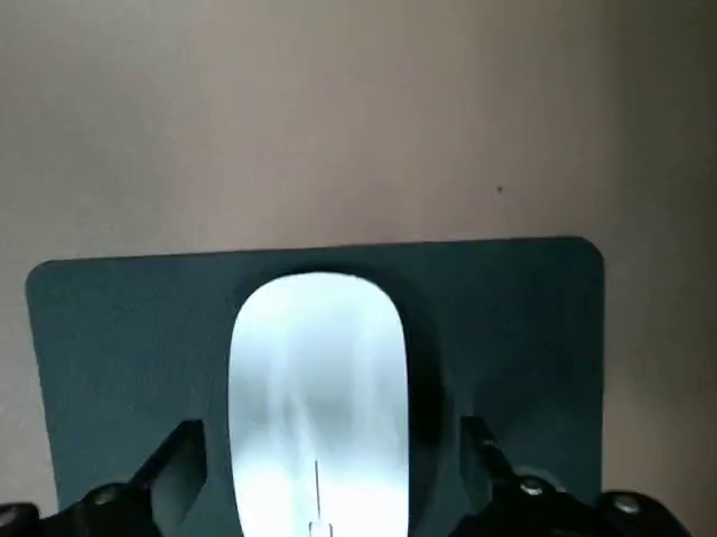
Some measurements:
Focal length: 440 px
Relative to where the jaws point in the wrist view, the mouse is 2 centimetres up.
